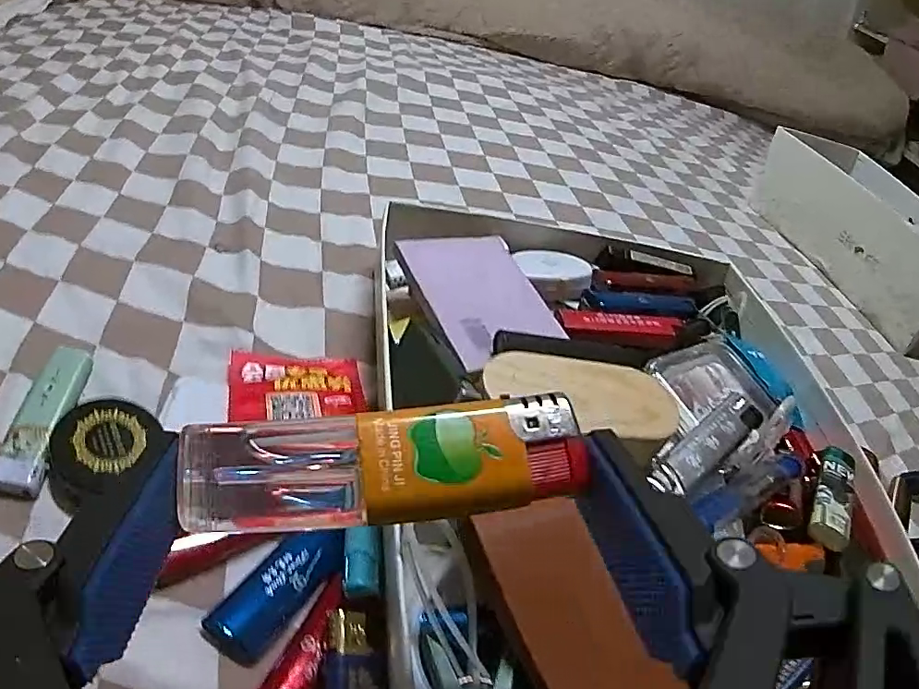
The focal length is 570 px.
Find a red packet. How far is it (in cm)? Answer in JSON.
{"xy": [297, 385], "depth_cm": 26.3}
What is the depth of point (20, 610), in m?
0.053
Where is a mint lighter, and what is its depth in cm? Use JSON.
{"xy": [43, 422], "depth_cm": 20.4}
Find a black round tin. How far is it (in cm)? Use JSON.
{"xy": [108, 445], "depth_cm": 19.9}
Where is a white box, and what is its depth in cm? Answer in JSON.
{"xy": [865, 228], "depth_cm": 45.5}
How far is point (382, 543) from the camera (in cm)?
19.2
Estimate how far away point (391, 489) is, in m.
0.096
